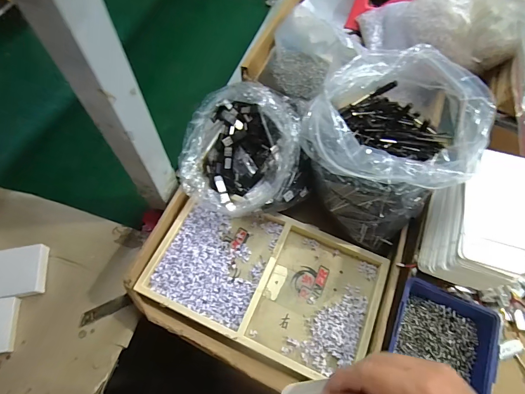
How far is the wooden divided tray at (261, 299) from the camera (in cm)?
47.2
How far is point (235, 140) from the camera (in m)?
0.441
